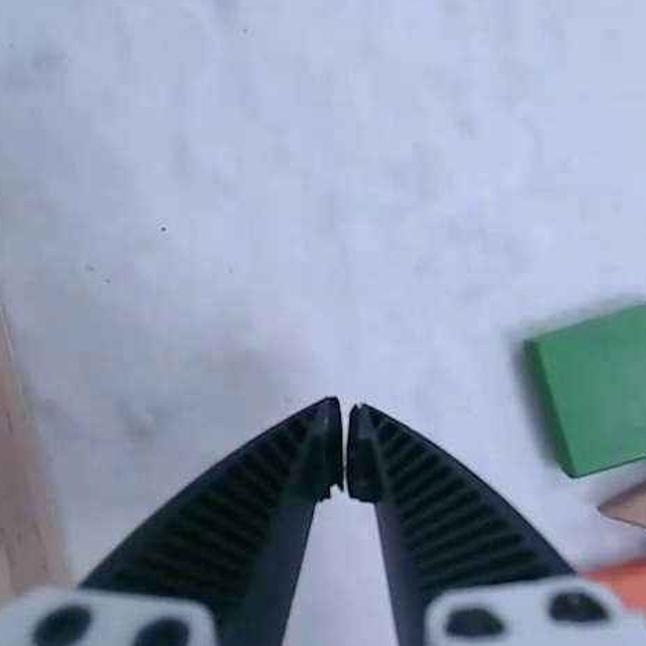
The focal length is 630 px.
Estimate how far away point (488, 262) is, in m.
0.17
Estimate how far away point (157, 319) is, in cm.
17.4
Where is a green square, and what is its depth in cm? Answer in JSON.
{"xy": [613, 376], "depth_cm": 15.9}
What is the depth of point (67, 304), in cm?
17.4
